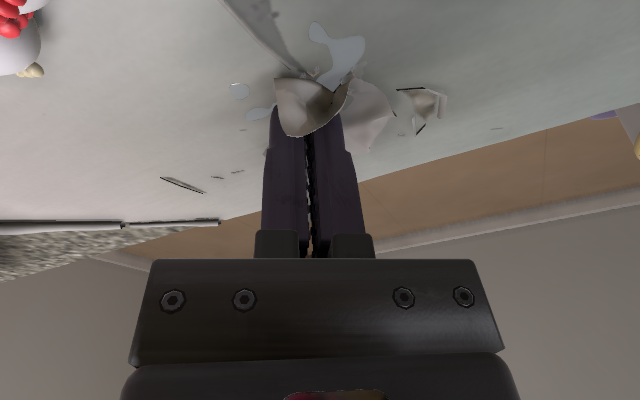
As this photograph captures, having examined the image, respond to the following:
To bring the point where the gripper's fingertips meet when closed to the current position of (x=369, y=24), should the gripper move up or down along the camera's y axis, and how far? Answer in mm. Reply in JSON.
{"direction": "up", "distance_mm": 20}

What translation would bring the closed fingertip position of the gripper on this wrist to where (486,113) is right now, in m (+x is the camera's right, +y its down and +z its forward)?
(0.068, -0.004, 0.003)

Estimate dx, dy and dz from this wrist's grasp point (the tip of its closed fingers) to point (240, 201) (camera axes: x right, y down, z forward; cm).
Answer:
(-3.8, 3.0, 6.1)

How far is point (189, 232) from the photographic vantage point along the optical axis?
220.2 cm

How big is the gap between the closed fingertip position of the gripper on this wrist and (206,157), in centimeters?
5.0

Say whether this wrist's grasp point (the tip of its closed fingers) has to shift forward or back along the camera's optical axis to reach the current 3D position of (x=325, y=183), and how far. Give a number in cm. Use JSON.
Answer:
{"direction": "back", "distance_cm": 2.8}

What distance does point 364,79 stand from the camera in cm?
11.3

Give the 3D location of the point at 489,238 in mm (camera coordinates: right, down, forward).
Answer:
(1032, 234, 2098)

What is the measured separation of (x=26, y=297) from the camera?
192.4cm

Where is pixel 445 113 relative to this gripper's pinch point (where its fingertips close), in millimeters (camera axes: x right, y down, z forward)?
(53, -4, 2)

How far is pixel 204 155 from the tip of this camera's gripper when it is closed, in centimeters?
5.0

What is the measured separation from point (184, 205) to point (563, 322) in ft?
7.086

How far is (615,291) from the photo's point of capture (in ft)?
5.649

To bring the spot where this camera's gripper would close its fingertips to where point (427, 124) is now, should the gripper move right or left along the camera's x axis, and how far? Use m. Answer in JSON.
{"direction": "right", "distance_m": 0.048}

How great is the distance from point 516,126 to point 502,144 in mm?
1498

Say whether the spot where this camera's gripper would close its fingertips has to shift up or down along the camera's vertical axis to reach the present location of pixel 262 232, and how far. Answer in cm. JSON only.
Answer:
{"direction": "down", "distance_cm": 3.7}

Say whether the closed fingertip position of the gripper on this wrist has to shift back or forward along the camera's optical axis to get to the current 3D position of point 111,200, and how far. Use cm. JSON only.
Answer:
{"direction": "forward", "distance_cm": 5.5}

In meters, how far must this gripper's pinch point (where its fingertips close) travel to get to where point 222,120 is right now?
0.031

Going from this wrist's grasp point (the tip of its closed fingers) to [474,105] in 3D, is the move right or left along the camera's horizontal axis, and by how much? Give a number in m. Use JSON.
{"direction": "right", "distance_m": 0.062}

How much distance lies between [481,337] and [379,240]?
7.892 feet
